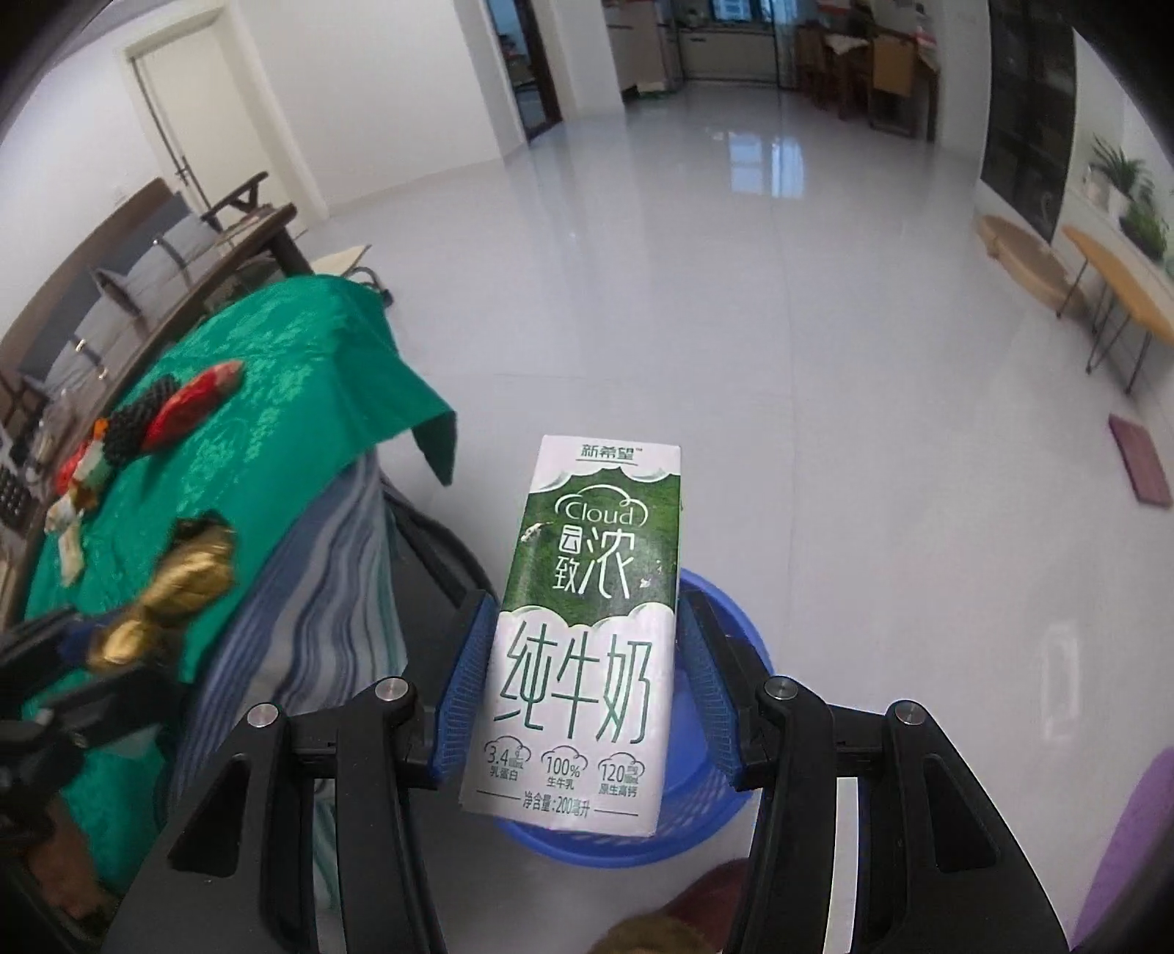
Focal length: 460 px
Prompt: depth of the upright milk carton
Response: 4.4in.

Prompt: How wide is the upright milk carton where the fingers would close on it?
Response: 1.8in.

